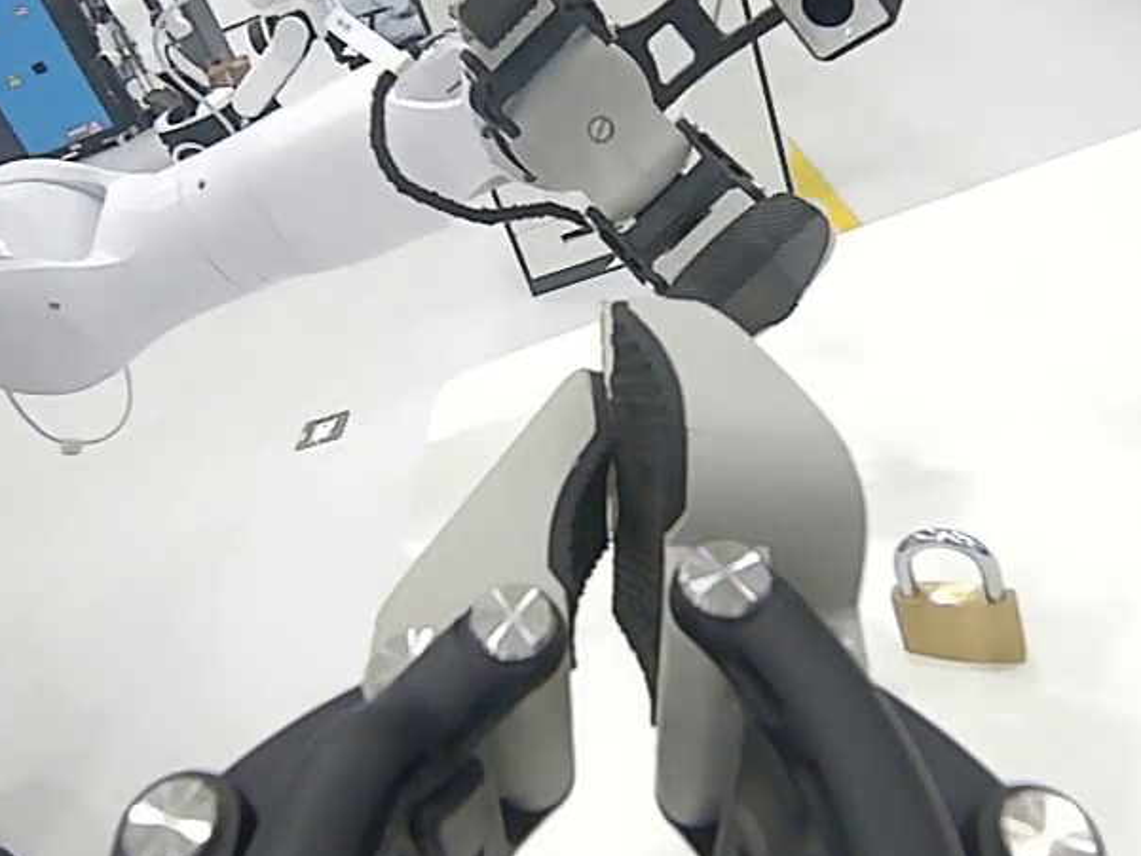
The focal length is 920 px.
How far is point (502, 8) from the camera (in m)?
0.278
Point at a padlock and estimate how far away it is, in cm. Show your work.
Pixel: (944, 621)
Opposite edges: (893, 595), (1016, 595)
Span in pixels = 1016 - 893 = 123 px
Actual span ≈ 4.2 cm
Depth = focal length · actual span / span in pixels = 920 · 4.2 / 123 = 31.4 cm
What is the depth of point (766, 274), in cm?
27.1
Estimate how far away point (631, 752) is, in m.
0.362
